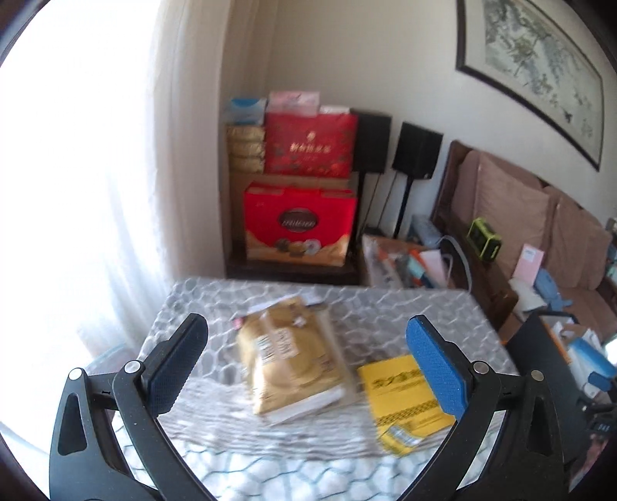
Looking through the camera, pixel (398, 186) is about 1.032m away.
From the look of it, the yellow booklet at (407, 397) is 0.234m from the camera.
From the viewpoint of this photo, the gold packet at (293, 355) is 0.220m away.
Seen from the camera, pixel (395, 150) lies at a depth of 0.964m.
Between pixel (223, 104) and pixel (253, 449), the one closer to the camera is pixel (253, 449).
From the lens, pixel (454, 200) is about 0.969m away.
Pixel (479, 226) lies at roughly 0.633m from the camera.
